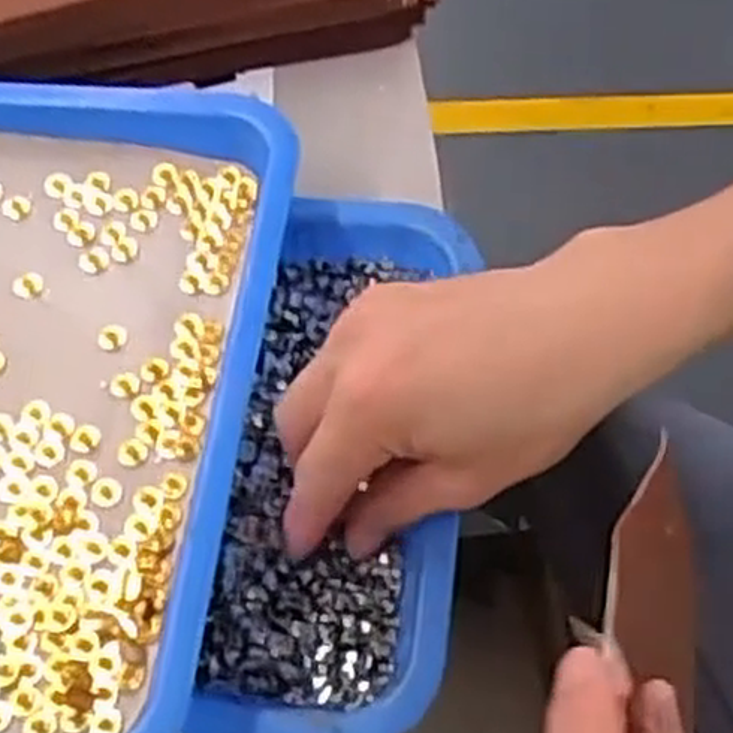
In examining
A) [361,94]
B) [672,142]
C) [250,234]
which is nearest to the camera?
[250,234]

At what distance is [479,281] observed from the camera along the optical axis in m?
0.373

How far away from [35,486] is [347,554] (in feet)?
0.378

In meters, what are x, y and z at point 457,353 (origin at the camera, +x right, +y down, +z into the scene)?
(0.029, -0.004, 0.352)

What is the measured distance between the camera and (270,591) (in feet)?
1.344

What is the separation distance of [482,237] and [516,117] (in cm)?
16.2

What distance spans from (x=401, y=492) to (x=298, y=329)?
10.9 cm

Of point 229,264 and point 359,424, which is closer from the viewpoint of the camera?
point 359,424

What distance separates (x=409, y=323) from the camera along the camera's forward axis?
14.08 inches

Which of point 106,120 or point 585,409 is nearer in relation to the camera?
point 585,409

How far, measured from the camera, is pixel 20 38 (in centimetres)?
50.3

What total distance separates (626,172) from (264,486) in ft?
3.654

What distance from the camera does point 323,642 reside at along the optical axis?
0.398 m

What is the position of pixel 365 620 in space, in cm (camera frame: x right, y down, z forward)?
(0.0, 9.1, 40.4)

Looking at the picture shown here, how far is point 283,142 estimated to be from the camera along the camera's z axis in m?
0.449

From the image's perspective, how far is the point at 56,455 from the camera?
0.418 meters

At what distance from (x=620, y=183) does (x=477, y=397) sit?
1.161 meters

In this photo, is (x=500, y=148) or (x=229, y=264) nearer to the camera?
(x=229, y=264)

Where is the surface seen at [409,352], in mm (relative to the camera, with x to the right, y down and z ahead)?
(14, -4, 351)

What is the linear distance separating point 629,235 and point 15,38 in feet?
0.953

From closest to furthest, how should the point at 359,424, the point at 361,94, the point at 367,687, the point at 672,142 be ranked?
1. the point at 359,424
2. the point at 367,687
3. the point at 361,94
4. the point at 672,142

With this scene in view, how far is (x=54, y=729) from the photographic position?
36.7 centimetres

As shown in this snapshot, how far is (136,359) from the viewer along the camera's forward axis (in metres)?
0.437
